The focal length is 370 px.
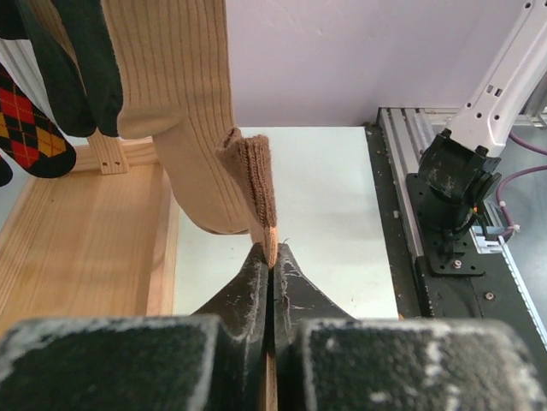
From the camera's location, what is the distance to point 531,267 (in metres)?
0.492

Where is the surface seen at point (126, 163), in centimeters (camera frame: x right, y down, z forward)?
(-26.2, -7.5, 65.6)

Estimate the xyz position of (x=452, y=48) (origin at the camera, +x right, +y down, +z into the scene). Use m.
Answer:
(0.331, -0.290, 0.672)

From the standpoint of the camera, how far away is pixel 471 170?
16.98 inches

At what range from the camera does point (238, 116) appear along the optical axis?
806 mm

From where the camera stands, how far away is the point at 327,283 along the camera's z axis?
492 millimetres

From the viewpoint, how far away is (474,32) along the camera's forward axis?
65.0 centimetres

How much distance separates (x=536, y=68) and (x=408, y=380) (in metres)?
0.469

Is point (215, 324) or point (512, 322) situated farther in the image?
point (512, 322)

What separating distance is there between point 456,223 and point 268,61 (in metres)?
0.452

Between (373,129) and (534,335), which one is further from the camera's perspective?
(373,129)

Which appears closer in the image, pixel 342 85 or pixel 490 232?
pixel 490 232

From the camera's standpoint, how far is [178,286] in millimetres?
498

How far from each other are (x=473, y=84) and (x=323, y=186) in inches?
15.24

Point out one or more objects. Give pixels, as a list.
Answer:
- black sock (100,73)
- plain tan sock (178,112)
- tan-brown sock (256,175)

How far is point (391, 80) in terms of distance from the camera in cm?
72.3

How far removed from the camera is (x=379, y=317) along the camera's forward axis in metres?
0.457

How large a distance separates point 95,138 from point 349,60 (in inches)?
18.86
